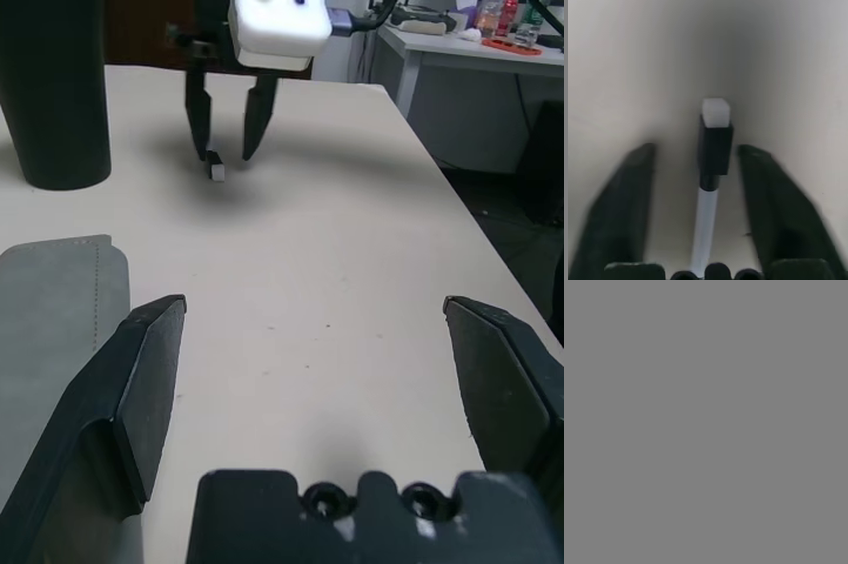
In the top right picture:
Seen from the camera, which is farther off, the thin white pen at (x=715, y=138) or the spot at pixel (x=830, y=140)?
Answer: The spot at pixel (x=830, y=140) is further.
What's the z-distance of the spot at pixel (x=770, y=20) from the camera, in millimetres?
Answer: Somewhere near 113 millimetres.
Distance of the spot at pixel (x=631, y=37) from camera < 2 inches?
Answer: no
